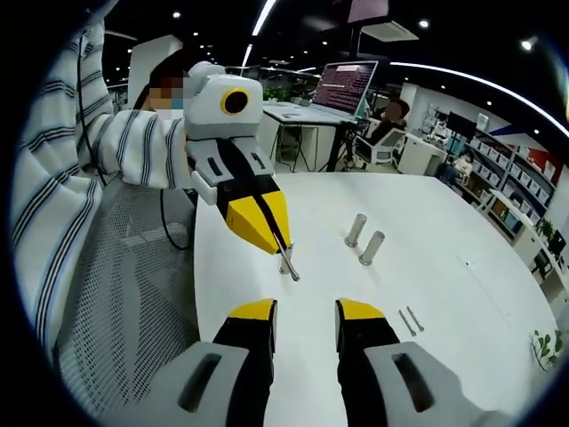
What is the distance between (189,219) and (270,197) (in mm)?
279

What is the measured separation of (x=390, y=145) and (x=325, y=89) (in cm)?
162.6

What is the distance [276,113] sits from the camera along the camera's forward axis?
1.827ft

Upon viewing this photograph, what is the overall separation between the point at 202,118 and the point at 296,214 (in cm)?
29.1

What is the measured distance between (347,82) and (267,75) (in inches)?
203.83

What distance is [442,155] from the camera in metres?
2.677

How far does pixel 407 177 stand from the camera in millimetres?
742

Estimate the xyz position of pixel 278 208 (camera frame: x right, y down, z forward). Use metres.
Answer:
(-0.014, -0.007, 0.147)

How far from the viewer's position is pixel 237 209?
0.128 m

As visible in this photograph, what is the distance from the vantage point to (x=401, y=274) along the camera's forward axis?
0.986 ft

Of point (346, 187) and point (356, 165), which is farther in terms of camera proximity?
point (356, 165)

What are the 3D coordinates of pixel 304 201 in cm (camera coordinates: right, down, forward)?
(1.9, -3.9, 44.7)

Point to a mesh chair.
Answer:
(134,294)

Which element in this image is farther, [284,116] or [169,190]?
[284,116]

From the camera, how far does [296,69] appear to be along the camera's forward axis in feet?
13.999

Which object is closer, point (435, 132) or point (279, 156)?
point (279, 156)

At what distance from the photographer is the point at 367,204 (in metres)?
0.481

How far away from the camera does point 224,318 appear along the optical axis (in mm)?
205
